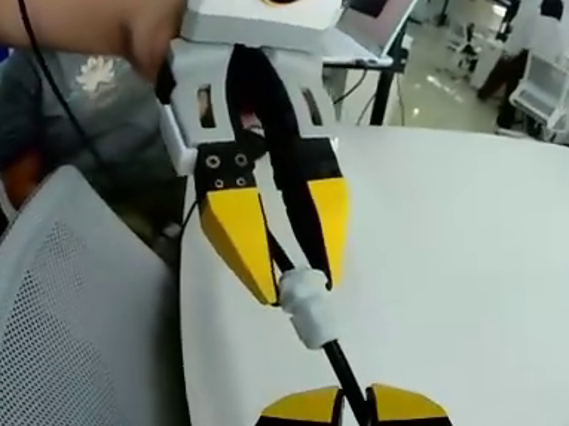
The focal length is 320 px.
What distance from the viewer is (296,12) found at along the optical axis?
0.137 meters

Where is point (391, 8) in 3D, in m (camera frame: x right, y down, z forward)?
(0.180, -0.394, 0.479)

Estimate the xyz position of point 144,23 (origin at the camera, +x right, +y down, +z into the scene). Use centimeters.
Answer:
(-9.5, -12.1, 16.1)

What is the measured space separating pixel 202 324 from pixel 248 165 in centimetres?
22.0

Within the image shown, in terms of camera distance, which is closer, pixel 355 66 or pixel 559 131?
pixel 355 66

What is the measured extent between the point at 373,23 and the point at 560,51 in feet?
9.231

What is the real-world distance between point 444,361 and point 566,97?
269.0cm

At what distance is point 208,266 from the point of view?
0.347 metres

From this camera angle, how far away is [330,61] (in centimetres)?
50.3

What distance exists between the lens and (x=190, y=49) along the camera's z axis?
0.454 ft

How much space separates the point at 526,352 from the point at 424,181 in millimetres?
316

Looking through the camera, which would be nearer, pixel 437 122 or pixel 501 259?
pixel 501 259

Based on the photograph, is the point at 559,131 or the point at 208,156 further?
the point at 559,131

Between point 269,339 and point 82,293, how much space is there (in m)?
0.185

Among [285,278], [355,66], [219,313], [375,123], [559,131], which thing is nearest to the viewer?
[285,278]

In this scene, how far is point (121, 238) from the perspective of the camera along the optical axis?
1.003 feet

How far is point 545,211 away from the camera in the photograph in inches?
17.74

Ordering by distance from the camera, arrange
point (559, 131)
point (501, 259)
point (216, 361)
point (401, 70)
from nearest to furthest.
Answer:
point (216, 361), point (501, 259), point (401, 70), point (559, 131)

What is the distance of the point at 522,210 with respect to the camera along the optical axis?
44.6cm

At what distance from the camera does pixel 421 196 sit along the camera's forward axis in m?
0.454

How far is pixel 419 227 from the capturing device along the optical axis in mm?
403

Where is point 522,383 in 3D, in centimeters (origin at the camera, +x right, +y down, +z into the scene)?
(24.7, 18.4, 22.8)

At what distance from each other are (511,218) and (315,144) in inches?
18.11
